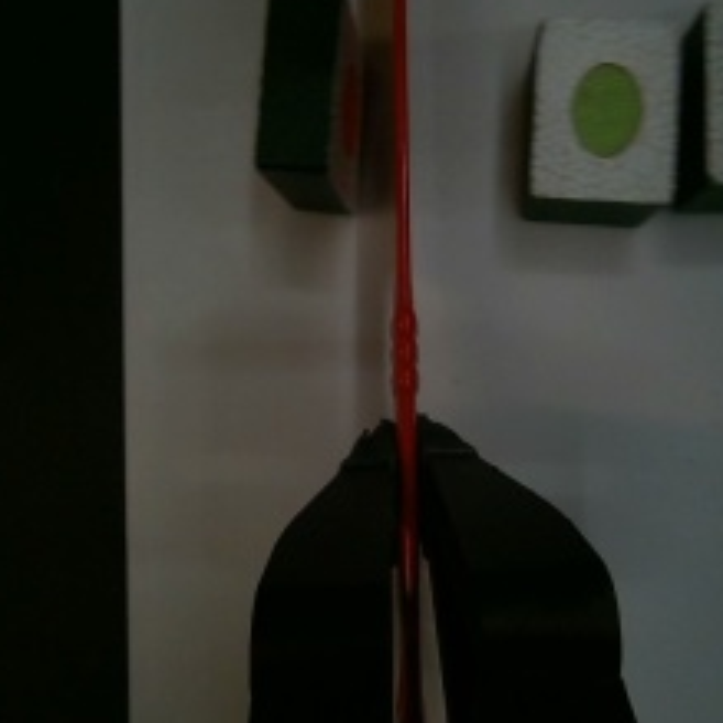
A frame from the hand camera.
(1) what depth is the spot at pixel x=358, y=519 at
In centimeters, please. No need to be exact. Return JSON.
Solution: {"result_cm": 9}
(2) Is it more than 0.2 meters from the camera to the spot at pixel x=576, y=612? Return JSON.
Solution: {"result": false}
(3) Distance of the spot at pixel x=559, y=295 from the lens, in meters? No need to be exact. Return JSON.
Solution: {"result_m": 0.16}
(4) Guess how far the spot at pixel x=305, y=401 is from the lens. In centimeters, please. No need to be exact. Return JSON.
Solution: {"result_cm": 17}
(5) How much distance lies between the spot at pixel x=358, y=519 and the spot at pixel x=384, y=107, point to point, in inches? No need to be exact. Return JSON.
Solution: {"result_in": 4}
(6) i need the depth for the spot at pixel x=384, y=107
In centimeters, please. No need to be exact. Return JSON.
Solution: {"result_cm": 17}
